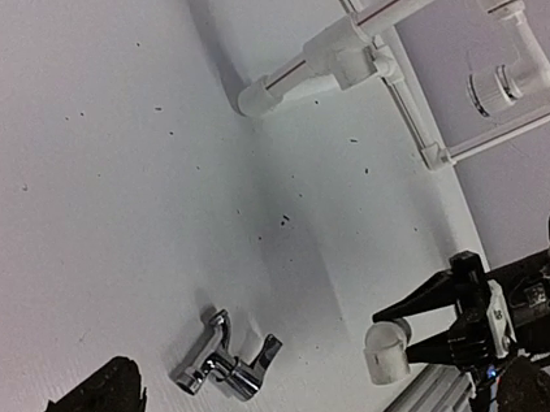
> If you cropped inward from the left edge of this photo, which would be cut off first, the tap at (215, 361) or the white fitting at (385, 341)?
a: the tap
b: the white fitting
a: the tap
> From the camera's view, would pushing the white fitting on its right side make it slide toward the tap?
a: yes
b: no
a: yes
